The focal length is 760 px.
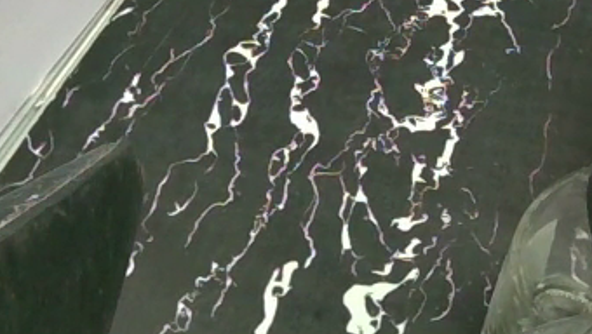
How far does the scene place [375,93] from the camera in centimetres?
53.5

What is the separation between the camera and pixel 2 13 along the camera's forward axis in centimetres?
53.1

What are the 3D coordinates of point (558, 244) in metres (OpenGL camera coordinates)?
(0.107, -0.032, -0.304)

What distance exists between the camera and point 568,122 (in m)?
0.512

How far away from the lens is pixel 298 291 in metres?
0.461

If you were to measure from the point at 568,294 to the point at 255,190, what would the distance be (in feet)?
0.798

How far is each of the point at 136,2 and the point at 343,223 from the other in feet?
0.828

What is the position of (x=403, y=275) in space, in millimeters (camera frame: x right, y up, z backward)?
(66, -65, -462)

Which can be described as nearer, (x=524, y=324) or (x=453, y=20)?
(x=524, y=324)

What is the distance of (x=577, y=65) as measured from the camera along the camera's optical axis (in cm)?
53.8

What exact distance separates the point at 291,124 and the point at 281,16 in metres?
0.103

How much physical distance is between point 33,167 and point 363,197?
0.218m

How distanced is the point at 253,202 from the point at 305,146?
0.174ft

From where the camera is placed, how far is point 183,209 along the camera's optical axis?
1.624 feet

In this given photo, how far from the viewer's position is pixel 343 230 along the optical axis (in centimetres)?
47.9

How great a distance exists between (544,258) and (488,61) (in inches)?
10.42

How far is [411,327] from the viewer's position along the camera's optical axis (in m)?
0.444

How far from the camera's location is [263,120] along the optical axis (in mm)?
528

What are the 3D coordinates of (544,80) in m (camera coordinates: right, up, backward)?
(0.181, 0.062, -0.532)

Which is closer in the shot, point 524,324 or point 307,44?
point 524,324
